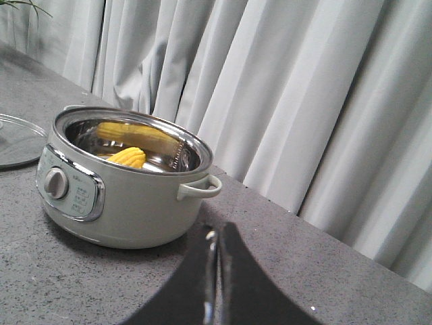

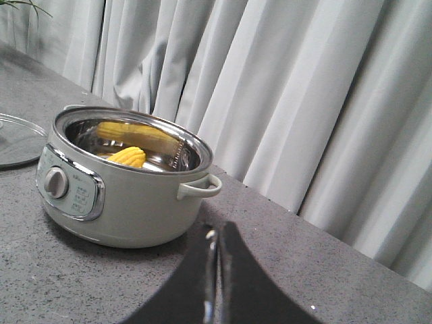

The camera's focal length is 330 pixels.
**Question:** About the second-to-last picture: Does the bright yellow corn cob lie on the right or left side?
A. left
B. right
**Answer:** A.

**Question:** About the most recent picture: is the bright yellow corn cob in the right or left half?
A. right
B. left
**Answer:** B.

